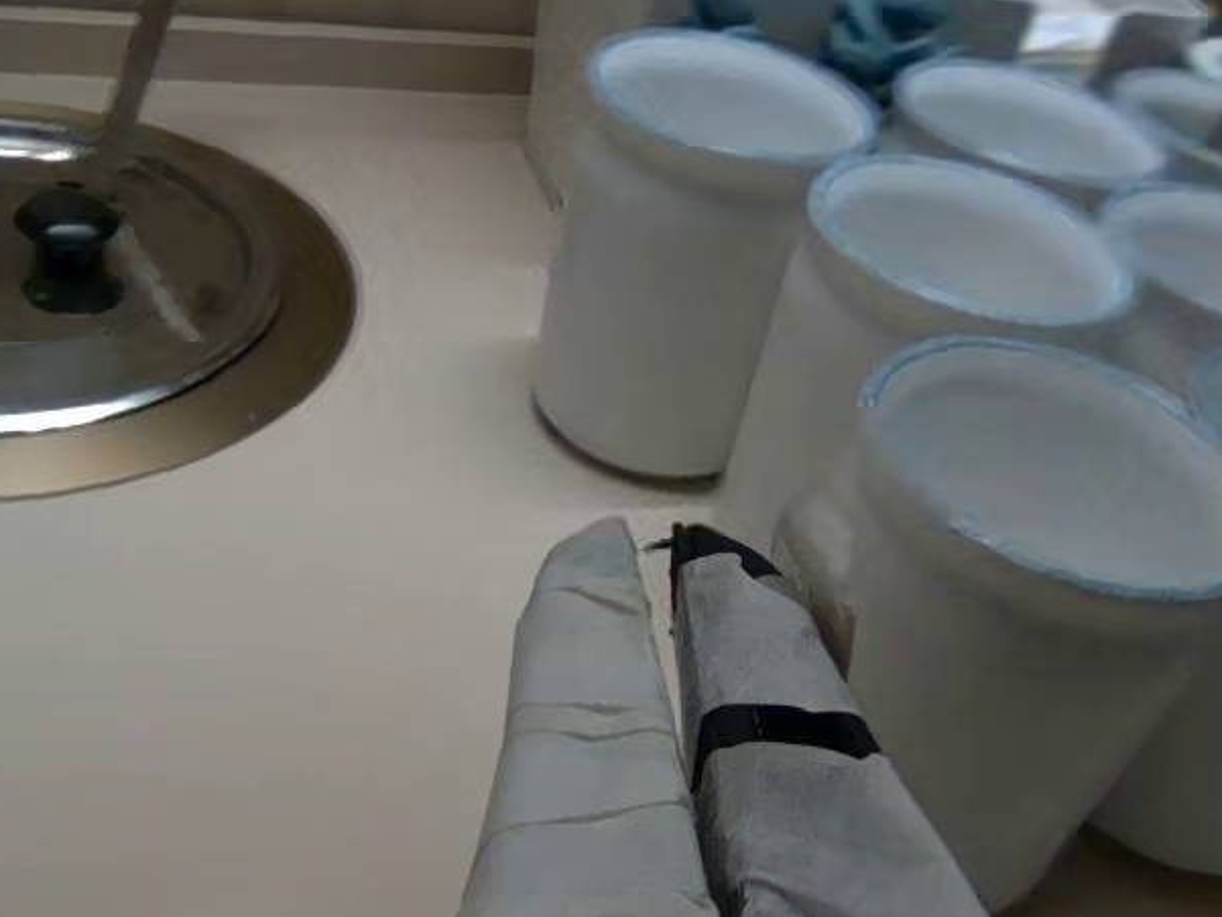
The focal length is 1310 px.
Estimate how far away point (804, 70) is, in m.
0.454
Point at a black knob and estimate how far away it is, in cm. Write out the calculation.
Position in the image: (64, 218)
Endpoints: (68, 188), (68, 312)
Size in pixels = 312 − 188 = 124 px
Physical size ≈ 5.0 cm
Depth = focal length × physical size / size in pixels = 1310 × 5.0 / 124 = 52.8 cm
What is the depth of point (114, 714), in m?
0.373
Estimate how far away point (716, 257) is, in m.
0.429
